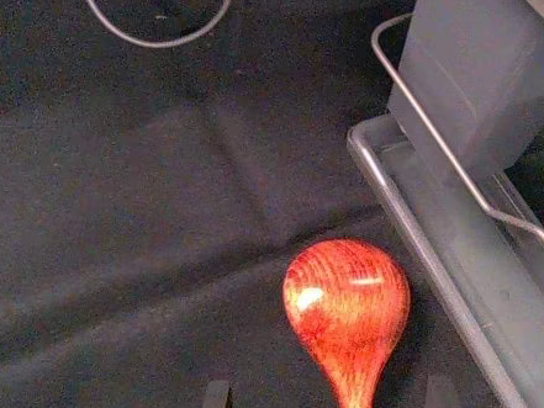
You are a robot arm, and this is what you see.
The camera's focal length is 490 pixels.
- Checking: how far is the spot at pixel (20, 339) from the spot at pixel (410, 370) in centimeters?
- approx. 19.8 centimeters
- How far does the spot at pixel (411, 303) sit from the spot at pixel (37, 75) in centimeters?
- approx. 27.6 centimeters
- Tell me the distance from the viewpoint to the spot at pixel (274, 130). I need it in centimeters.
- approx. 30.1 centimeters
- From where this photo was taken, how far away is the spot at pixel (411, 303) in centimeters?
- approx. 24.8 centimeters
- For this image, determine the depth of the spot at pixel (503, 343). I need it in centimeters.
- approx. 23.4 centimeters
